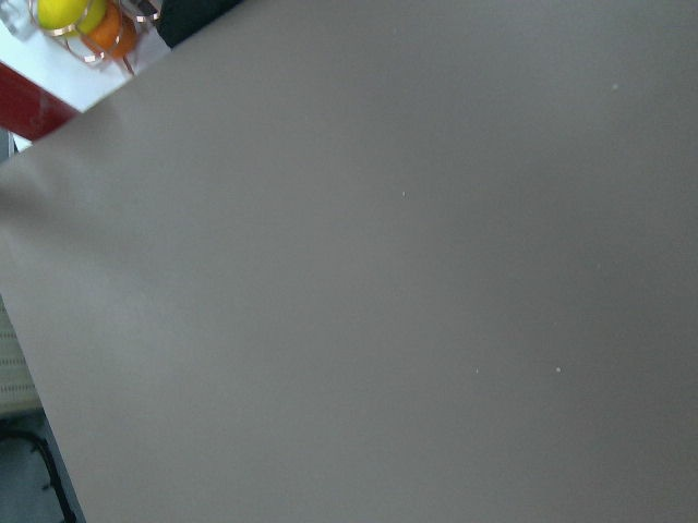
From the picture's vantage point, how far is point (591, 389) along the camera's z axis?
42.1 cm

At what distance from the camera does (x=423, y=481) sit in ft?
1.43

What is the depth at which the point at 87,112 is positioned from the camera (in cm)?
53.9

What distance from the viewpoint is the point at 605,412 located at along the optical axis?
417 millimetres

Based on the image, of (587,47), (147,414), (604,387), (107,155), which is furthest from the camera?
(107,155)

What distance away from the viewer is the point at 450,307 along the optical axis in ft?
1.47

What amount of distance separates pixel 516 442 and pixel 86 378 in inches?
16.16

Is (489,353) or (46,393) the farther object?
(46,393)

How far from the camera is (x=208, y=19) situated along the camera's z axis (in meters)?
0.53

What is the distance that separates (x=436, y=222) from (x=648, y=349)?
20.3cm

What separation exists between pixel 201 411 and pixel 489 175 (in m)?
0.34

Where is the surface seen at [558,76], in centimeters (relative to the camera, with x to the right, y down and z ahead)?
(18.8, -16.9, 45.6)

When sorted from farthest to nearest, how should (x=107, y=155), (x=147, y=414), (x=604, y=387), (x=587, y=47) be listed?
1. (x=107, y=155)
2. (x=147, y=414)
3. (x=587, y=47)
4. (x=604, y=387)

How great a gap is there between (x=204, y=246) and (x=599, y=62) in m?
0.40

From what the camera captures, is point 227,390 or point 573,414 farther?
point 227,390

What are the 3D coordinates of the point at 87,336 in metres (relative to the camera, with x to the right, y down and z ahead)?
(-0.263, 0.072, 0.509)

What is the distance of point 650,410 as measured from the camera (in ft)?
1.35

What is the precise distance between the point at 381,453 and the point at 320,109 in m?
0.33

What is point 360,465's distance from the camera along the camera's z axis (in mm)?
447

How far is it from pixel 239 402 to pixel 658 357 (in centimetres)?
36.4

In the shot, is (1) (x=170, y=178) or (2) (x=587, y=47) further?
(1) (x=170, y=178)

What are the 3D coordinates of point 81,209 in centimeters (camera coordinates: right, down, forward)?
(-27.9, -5.7, 52.7)

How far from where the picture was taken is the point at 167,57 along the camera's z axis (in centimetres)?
52.9
